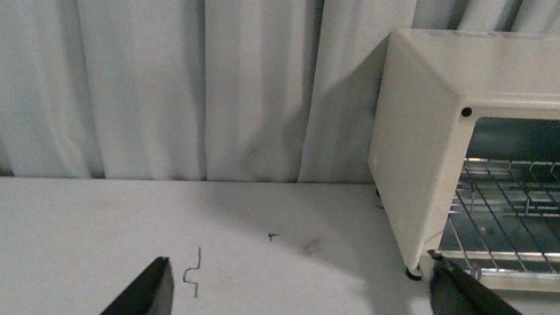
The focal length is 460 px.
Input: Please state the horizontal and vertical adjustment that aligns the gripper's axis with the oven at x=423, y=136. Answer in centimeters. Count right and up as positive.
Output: [14.1, -10.8]
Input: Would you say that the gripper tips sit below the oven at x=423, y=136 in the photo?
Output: yes
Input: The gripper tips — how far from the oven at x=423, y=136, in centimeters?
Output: 32.9
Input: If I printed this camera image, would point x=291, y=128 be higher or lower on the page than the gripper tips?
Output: higher
